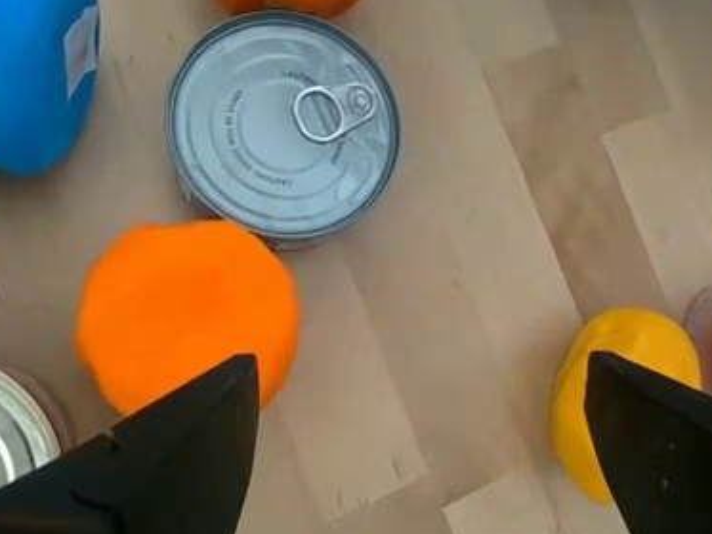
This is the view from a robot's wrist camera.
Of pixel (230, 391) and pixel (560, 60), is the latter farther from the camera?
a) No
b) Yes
b)
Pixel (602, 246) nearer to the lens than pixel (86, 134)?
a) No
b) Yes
a)
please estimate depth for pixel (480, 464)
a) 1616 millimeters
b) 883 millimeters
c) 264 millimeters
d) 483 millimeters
c)
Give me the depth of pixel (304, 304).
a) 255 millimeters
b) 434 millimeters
a)
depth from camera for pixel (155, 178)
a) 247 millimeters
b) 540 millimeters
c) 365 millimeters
a)
